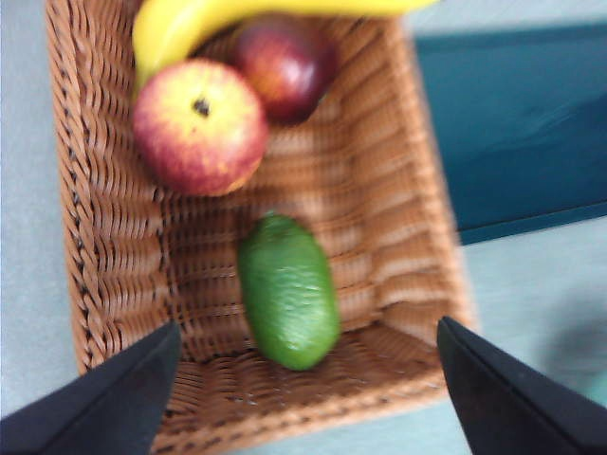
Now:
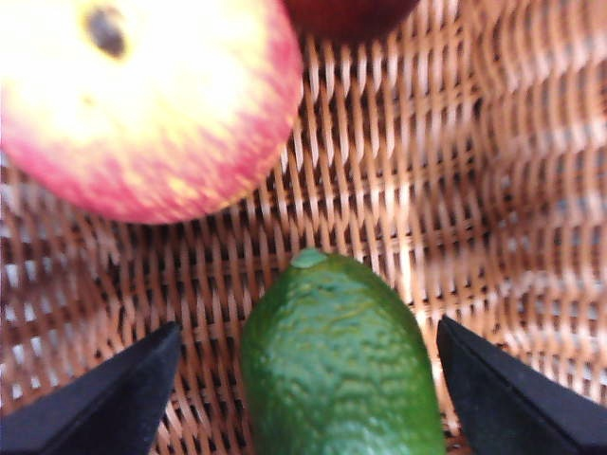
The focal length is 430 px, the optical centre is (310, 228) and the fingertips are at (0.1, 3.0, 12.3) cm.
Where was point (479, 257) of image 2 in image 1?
[360, 233]
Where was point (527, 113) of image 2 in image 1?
[374, 157]
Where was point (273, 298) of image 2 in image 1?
[254, 232]
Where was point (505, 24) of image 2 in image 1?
[362, 119]
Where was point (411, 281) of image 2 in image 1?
[325, 246]
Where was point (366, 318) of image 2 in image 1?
[299, 242]
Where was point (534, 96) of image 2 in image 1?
[376, 149]
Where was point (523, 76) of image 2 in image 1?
[372, 140]
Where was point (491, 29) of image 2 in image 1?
[357, 122]
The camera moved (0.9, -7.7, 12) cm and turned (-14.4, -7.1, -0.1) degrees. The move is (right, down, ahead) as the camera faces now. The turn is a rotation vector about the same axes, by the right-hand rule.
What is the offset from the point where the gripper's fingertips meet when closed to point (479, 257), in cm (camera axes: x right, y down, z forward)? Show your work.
Match in image 1: (360, 233)
Lens distortion: small
Without the rotation = (360, 233) rotated by (14.4, 7.1, 0.1) degrees = (418, 122)
Disparity in y = 122 - 257 = -135 px
Pixels from centre = 122 - 228 = -106 px
Depth = (focal length * move down - pixels from centre * move ahead) / disparity = (430 * (-7.7) - (-106) * 12) / (-135) = (-3311 - (-1272)) / (-135) = -2039 / (-135) = 15.1 cm
Right of the camera = (x - centre x) * depth / focal length = (479 - 310) * 15.1 / 430 = 5.9 cm
Down from the camera = (y - centre y) * depth / focal length = (257 - 228) * 15.1 / 430 = 1.0 cm
Offset = (right, down, depth) - fingertips = (5.9, 1.0, 15.1) - (0.1, 3.0, 12.3) = (5.8, -2.0, 2.8) cm
Is that point where the fingertips would close? no
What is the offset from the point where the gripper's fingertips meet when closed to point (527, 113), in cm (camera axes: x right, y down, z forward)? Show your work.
Match in image 1: (374, 157)
Lens distortion: small
Without the rotation = (374, 157) rotated by (14.4, 7.1, 0.1) degrees = (438, 35)
Disparity in x = 438 - 527 = -89 px
Pixels from centre = 438 - 310 = 128 px
Depth = (focal length * move right - pixels from centre * move ahead) / disparity = (430 * 0.9 - 128 * 12) / (-89) = (387 - 1536) / (-89) = -1149 / (-89) = 12.9 cm
Right of the camera = (x - centre x) * depth / focal length = (527 - 310) * 12.9 / 430 = 6.5 cm
Down from the camera = (y - centre y) * depth / focal length = (113 - 228) * 12.9 / 430 = -3.5 cm
Offset = (right, down, depth) - fingertips = (6.5, -3.5, 12.9) - (0.1, 3.0, 12.3) = (6.4, -6.5, 0.6) cm
Is that point where the fingertips would close? no
